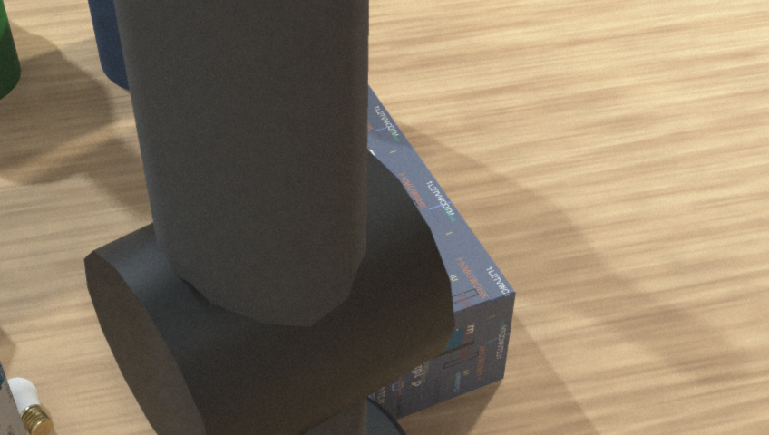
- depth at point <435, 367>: 56.1 centimeters
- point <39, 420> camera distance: 55.8 centimeters
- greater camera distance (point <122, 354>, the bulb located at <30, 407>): The bulb located at <30, 407>
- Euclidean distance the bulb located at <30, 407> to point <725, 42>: 50.5 centimeters
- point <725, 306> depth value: 63.1 centimeters
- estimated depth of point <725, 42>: 79.2 centimeters
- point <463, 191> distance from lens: 69.0 centimeters
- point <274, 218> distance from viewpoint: 34.5 centimeters
